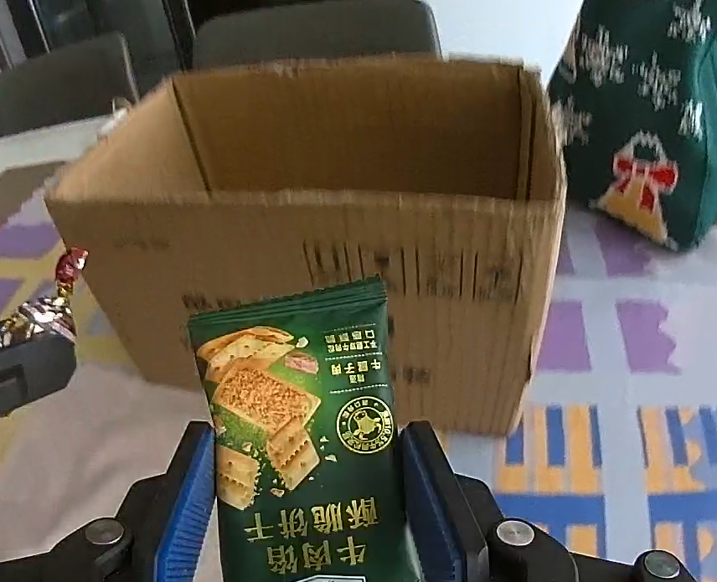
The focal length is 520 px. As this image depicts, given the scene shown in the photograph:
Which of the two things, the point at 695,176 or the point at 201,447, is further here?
the point at 695,176

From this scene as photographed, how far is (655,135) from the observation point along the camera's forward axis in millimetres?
307

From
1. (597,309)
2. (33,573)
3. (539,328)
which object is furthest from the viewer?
(597,309)

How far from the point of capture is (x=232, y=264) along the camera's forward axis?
21.0 cm

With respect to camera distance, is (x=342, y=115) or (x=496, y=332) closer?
(x=496, y=332)

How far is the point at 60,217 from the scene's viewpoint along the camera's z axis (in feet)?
0.711

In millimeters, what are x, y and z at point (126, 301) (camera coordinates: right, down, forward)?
(-121, 5, 252)

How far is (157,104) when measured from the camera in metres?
0.298

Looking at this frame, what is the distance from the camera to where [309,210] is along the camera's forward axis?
0.595 feet

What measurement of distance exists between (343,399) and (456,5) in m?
1.366

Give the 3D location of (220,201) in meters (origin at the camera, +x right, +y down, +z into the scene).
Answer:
(-0.051, -0.034, 0.187)

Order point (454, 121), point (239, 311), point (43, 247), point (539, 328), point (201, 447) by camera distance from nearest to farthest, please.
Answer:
point (201, 447) < point (239, 311) < point (539, 328) < point (454, 121) < point (43, 247)

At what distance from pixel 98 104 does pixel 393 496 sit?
96.1 cm

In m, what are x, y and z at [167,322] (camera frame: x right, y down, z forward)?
(-0.099, 0.017, 0.255)

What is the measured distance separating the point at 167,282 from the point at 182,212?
1.91 inches

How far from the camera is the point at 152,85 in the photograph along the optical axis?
1.658m

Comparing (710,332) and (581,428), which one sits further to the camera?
(710,332)

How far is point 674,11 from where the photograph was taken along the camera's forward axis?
0.268 m

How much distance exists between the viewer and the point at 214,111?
32.3 centimetres

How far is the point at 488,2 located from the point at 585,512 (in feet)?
4.290

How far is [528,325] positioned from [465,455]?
9.6cm

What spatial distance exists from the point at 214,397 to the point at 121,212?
12.8 centimetres

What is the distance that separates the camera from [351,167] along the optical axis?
0.332 metres
